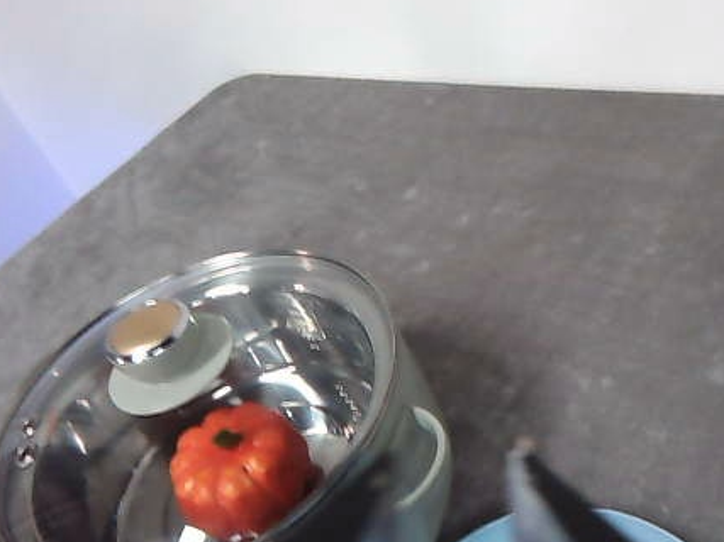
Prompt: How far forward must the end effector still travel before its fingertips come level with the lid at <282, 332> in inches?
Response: roughly 14.3 inches

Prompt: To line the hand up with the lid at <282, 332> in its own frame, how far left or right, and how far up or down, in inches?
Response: left 4.6 inches; down 4.7 inches

